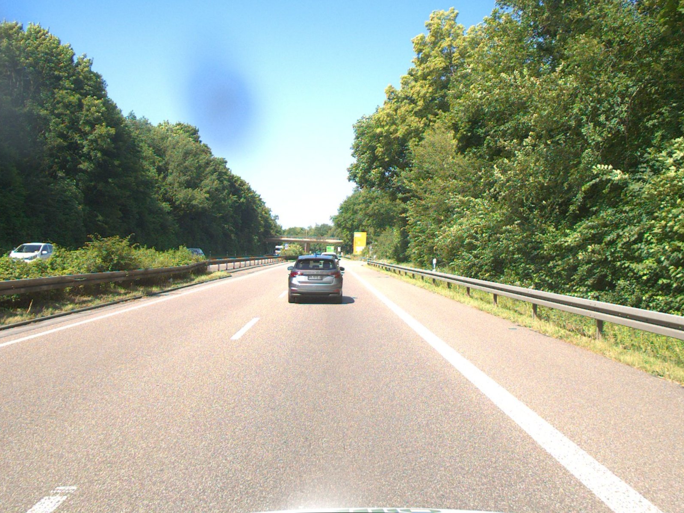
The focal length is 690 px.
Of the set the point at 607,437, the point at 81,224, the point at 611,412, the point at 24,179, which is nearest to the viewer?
the point at 607,437

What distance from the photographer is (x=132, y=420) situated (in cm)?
638

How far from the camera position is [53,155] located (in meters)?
64.5

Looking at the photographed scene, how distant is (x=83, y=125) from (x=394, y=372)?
6207 cm

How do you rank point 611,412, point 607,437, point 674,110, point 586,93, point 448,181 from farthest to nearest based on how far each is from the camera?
1. point 448,181
2. point 586,93
3. point 674,110
4. point 611,412
5. point 607,437

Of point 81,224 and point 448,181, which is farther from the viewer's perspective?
point 81,224

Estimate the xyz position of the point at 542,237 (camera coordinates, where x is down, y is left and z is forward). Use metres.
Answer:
(-0.52, -5.62, 19.32)

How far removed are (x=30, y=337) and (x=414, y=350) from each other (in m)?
6.88

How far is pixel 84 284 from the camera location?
19.5 m

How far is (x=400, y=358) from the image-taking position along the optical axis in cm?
1014

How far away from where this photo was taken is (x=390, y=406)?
710cm

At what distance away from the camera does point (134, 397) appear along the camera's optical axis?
24.4 ft

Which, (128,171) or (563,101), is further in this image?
(128,171)

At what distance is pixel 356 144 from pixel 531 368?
47.1m

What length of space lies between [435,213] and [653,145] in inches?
880

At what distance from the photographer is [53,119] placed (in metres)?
64.2

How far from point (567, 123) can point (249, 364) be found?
1106cm

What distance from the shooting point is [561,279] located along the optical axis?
19.6 m

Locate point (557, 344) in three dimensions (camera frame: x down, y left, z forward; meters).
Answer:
(1.44, -3.71, 11.83)

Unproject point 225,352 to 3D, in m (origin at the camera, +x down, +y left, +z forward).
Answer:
(1.41, 1.78, 10.61)

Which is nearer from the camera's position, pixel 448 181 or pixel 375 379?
pixel 375 379

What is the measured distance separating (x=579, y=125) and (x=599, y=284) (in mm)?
3679

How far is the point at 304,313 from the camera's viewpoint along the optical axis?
17.5m
